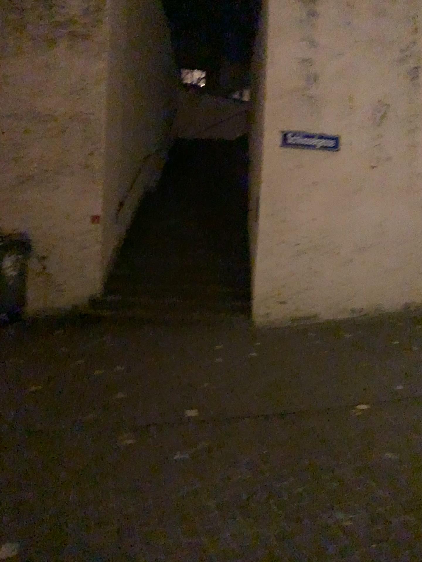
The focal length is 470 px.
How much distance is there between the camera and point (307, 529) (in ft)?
7.50

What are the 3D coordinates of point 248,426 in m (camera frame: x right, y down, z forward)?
(0.29, 1.15, 3.54)

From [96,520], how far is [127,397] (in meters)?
1.76

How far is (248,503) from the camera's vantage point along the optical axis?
251 cm

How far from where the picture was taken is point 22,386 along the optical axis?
433 centimetres

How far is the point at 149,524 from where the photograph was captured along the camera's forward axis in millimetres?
2318

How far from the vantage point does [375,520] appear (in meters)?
2.38

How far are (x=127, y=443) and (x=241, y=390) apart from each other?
1380 millimetres

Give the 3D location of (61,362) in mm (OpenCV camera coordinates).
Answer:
(-1586, 934, 4984)

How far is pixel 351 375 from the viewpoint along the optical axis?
4680 millimetres

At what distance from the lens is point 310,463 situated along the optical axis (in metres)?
2.95

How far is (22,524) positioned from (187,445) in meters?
1.18

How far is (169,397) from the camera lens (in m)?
4.12

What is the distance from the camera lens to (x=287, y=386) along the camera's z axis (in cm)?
442

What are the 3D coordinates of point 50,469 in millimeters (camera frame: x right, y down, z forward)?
(-972, 1188, 2842)
